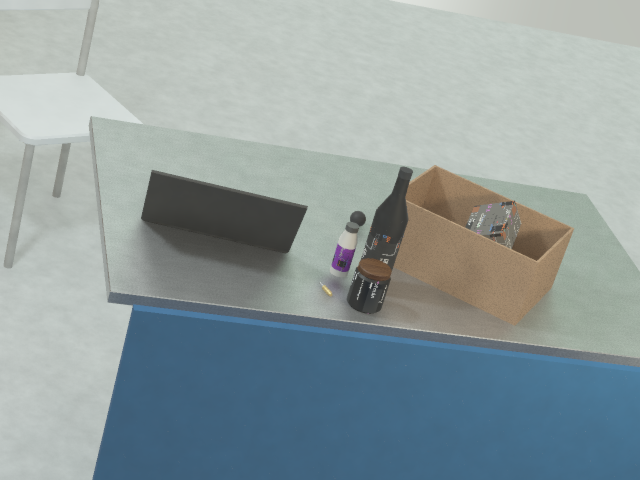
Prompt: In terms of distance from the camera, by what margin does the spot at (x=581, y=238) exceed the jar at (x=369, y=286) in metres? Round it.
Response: 0.7

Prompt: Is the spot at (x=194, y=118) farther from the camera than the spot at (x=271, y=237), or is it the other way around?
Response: spot at (x=194, y=118)

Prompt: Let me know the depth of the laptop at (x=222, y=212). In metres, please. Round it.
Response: 3.4

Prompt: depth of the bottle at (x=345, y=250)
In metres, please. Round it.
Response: 3.4

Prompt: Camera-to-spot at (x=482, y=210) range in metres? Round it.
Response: 3.6

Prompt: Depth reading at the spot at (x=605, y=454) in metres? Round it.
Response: 3.1

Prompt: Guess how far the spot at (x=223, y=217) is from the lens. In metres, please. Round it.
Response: 3.4

